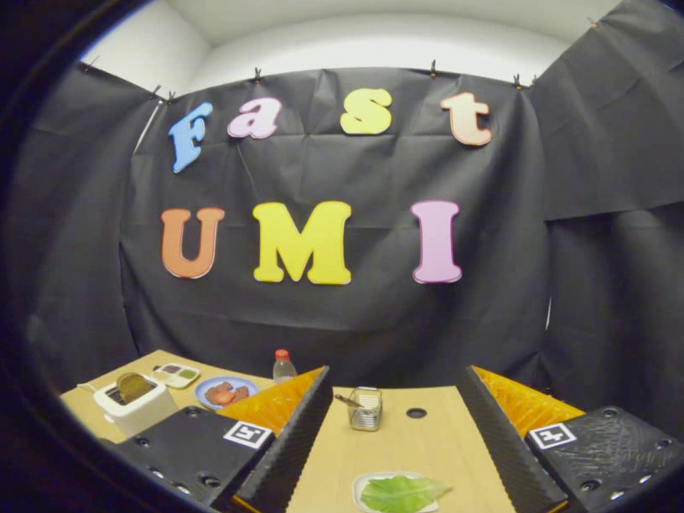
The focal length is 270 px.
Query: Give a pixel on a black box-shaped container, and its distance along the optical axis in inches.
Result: No black box-shaped container in this image.
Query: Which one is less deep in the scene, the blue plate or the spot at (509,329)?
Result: The blue plate.
